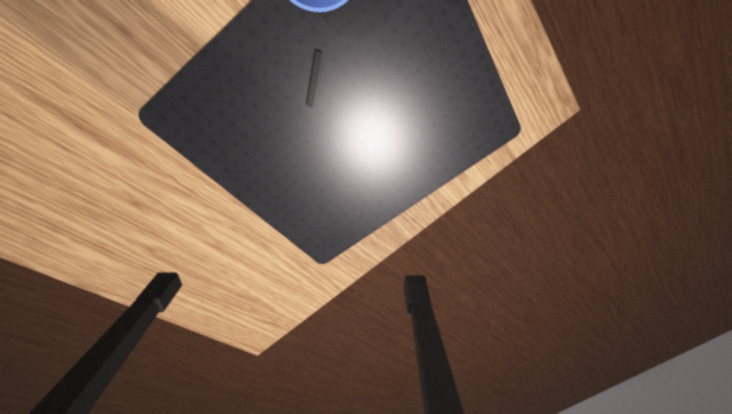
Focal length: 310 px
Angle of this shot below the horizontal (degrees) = 55
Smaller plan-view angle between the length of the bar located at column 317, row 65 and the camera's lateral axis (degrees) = 75
